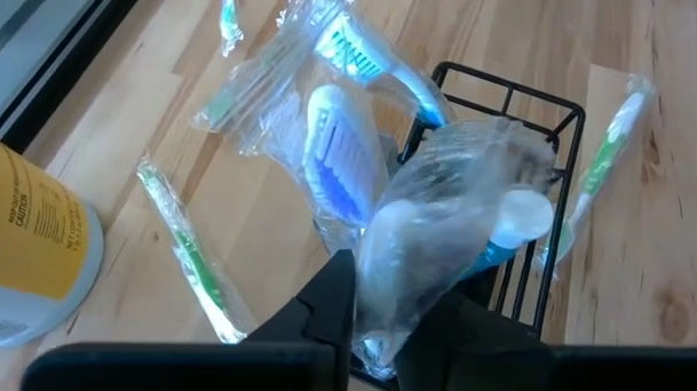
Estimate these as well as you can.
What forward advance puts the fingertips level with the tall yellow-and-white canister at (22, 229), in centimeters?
Looking down the gripper's axis, the fingertips are behind the tall yellow-and-white canister at (22, 229) by 7.2 cm.
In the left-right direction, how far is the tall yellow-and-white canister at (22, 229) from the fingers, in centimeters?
Laterally, the tall yellow-and-white canister at (22, 229) lies away from the gripper tips by 16.6 cm to the left.
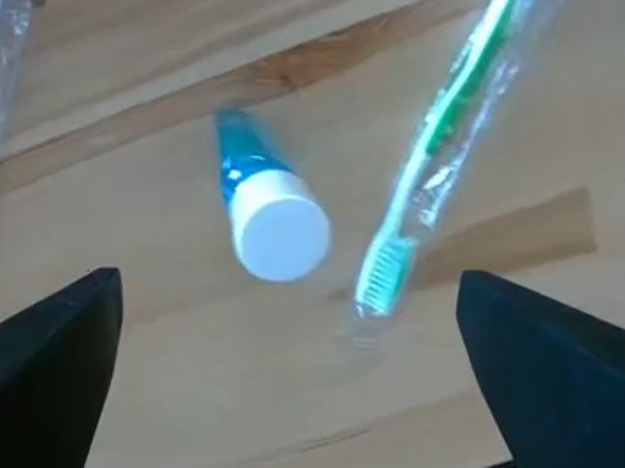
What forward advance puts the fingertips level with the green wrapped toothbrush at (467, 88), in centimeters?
Looking down the gripper's axis, the fingertips are behind the green wrapped toothbrush at (467, 88) by 11.0 cm.
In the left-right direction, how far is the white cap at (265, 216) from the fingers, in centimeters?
Laterally, the white cap at (265, 216) lies away from the gripper tips by 0.3 cm to the left.
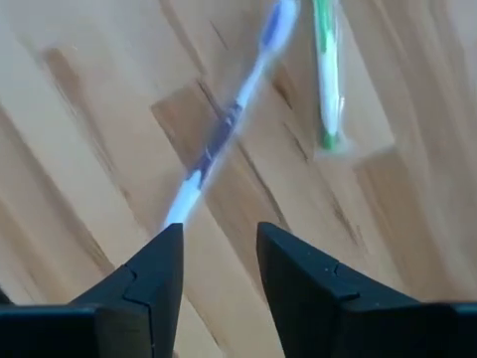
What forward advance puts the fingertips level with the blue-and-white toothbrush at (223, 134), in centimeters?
Looking down the gripper's axis, the fingertips are behind the blue-and-white toothbrush at (223, 134) by 11.8 cm.
